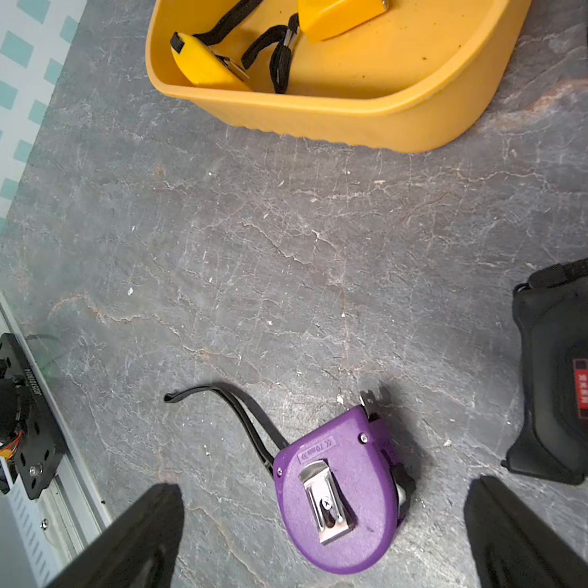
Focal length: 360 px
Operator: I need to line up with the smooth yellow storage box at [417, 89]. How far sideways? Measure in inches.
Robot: Best guess: 1.5 inches right.
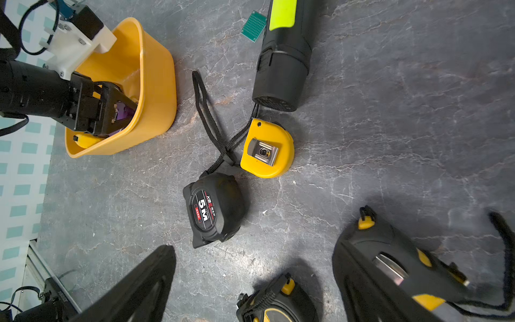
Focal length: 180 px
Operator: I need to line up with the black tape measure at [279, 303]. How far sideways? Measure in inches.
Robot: Best guess: 0.9 inches right.
